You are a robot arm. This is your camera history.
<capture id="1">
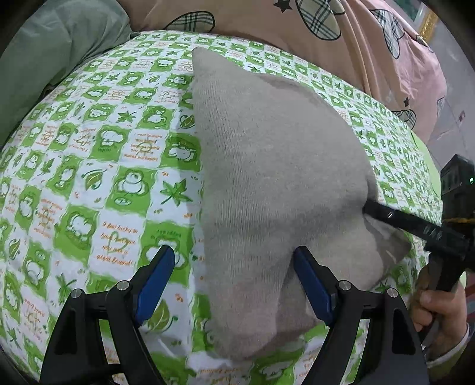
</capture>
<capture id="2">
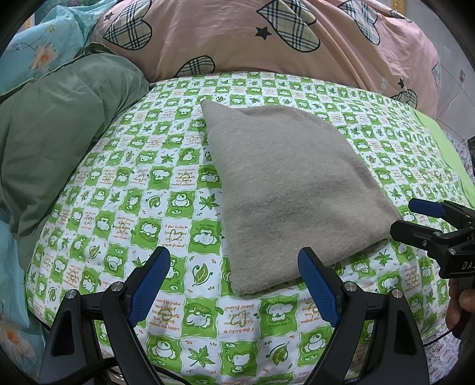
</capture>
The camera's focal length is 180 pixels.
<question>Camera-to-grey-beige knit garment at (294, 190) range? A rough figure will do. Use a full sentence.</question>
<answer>The grey-beige knit garment at (294, 190) has a depth from the camera of 19 cm.</answer>
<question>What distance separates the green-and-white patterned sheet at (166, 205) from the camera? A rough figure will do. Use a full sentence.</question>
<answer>The photo places the green-and-white patterned sheet at (166, 205) at a depth of 24 cm.</answer>
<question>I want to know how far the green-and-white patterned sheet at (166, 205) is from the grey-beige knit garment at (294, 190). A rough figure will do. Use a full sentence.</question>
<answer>As the crow flies, the green-and-white patterned sheet at (166, 205) to the grey-beige knit garment at (294, 190) is 17 cm.</answer>
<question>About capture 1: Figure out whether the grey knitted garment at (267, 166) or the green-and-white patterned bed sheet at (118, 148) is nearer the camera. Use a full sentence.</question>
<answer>Of the green-and-white patterned bed sheet at (118, 148) and the grey knitted garment at (267, 166), the lower depth value goes to the grey knitted garment.</answer>
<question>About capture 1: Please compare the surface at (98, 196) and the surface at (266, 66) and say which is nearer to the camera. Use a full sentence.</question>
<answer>For the surface at (98, 196) versus the surface at (266, 66), closer to the camera is the surface at (98, 196).</answer>
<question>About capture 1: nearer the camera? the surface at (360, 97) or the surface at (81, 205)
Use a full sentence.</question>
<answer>From the camera's viewpoint, the closer of the surface at (360, 97) and the surface at (81, 205) is the surface at (81, 205).</answer>
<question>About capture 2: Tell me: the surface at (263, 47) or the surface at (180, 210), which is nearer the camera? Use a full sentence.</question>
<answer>In the comparison between the surface at (263, 47) and the surface at (180, 210), the closer to the camera is the surface at (180, 210).</answer>
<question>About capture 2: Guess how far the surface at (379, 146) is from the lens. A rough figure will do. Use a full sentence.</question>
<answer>Relative to the camera, the surface at (379, 146) sits at a depth of 31 cm.</answer>
